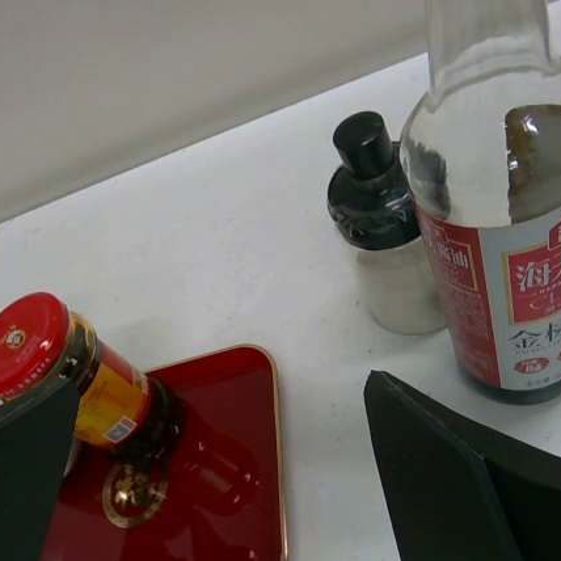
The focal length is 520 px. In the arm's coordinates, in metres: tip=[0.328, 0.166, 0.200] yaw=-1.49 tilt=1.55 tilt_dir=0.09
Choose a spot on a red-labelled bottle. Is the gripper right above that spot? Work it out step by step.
Red-labelled bottle: pixel (517, 249)
Where the gripper would land: (384, 542)
Gap right in the picture ≈ 0.094 m
Gap up in the picture ≈ 0.053 m
Picture right, in the arm's axes = (cos(yaw), sin(yaw)) = (cos(-1.49), sin(-1.49)) = (0.081, -0.997)
Picture up, in the arm's axes = (-sin(yaw), cos(yaw)) = (0.997, 0.081)
Move = gap right × picture right + gap up × picture up = 0.094 × (0.081, -0.997) + 0.053 × (0.997, 0.081) = (0.060, -0.089) m
New position = tip + move = (0.328, 0.166) + (0.060, -0.089) = (0.388, 0.077) m
Length of the move = √(0.060² + (-0.089)²) = 0.107 m
Lined up (within 0.02 m)? 0.107 ≥ 0.02, so no
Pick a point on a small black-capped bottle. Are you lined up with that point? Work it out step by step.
Small black-capped bottle: pixel (379, 216)
Where the gripper would land: (384, 542)
Gap right in the picture ≈ 0.050 m
Gap up in the picture ≈ 0.121 m
Picture right, in the arm's axes = (cos(yaw), sin(yaw)) = (cos(-1.49), sin(-1.49)) = (0.081, -0.997)
Picture up, in the arm's axes = (-sin(yaw), cos(yaw)) = (0.997, 0.081)
Move = gap right × picture right + gap up × picture up = 0.050 × (0.081, -0.997) + 0.121 × (0.997, 0.081) = (0.125, -0.040) m
New position = tip + move = (0.328, 0.166) + (0.125, -0.040) = (0.453, 0.126) m
Length of the move = √(0.125² + (-0.040)²) = 0.131 m
Lined up (within 0.02 m)? 0.131 ≥ 0.02, so no
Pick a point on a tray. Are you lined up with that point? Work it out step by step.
Tray: pixel (209, 524)
Where the gripper would land: (384, 542)
Gap right in the picture ≈ -0.105 m
Gap up in the picture ≈ 0.025 m
Picture right, in the arm's axes = (cos(yaw), sin(yaw)) = (cos(-1.49), sin(-1.49)) = (0.081, -0.997)
Picture up, in the arm's axes = (-sin(yaw), cos(yaw)) = (0.997, 0.081)
Move = gap right × picture right + gap up × picture up = -0.105 × (0.081, -0.997) + 0.025 × (0.997, 0.081) = (0.016, 0.107) m
New position = tip + move = (0.328, 0.166) + (0.016, 0.107) = (0.344, 0.273) m
Length of the move = √(0.016² + 0.107²) = 0.108 m
Lined up (within 0.02 m)? 0.108 ≥ 0.02, so no
